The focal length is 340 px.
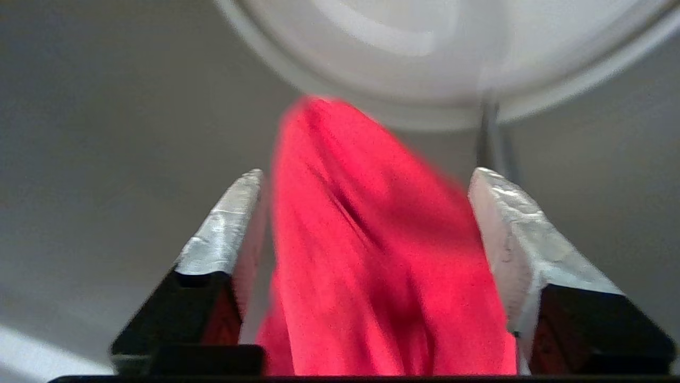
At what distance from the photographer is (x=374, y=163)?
0.690 ft

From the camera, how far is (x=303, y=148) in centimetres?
20.5

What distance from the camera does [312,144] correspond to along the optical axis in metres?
0.206

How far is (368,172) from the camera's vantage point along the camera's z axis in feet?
0.682

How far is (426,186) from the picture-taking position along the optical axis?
218 millimetres

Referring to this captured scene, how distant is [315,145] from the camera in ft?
0.678
